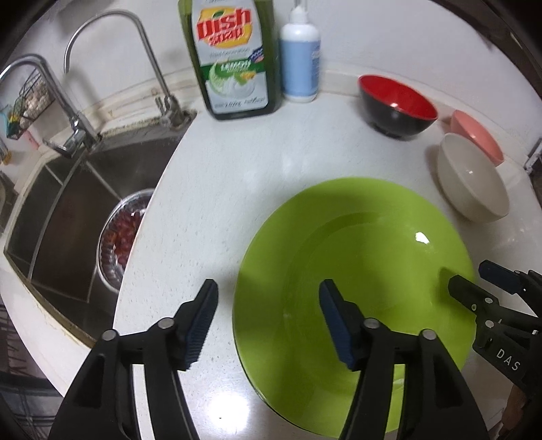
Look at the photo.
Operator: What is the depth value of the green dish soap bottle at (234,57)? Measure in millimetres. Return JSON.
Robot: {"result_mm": 169}
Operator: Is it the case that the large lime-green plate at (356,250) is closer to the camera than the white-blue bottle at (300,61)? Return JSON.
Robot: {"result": true}
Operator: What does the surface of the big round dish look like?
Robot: It is smooth, shiny and plain green, with no printed pattern.
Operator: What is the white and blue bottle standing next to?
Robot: A green bottle with a label
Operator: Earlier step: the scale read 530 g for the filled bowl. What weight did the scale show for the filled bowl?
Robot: 530 g
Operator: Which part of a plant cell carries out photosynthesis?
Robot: The chloroplast
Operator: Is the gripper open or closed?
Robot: The gripper is open, with its black fingers spread apart.
